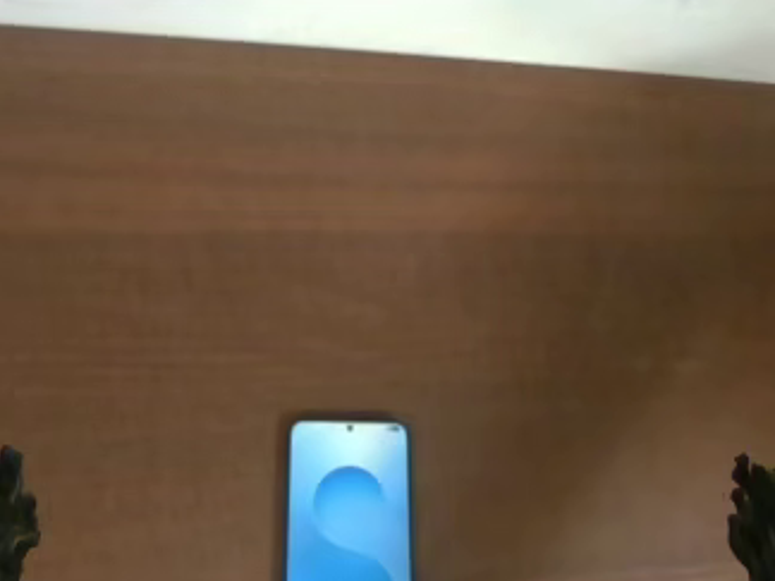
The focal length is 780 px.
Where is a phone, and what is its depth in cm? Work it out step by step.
Location: (345, 491)
Endpoints: (288, 537), (410, 537)
Size in the image = 410 - 288 = 122 px
Physical size ~ 7.2 cm
Depth = focal length * physical size / size in the image = 780 * 7.2 / 122 = 46.0 cm
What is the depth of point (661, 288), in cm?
59.3
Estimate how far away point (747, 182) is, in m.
0.660
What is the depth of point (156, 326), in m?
0.478
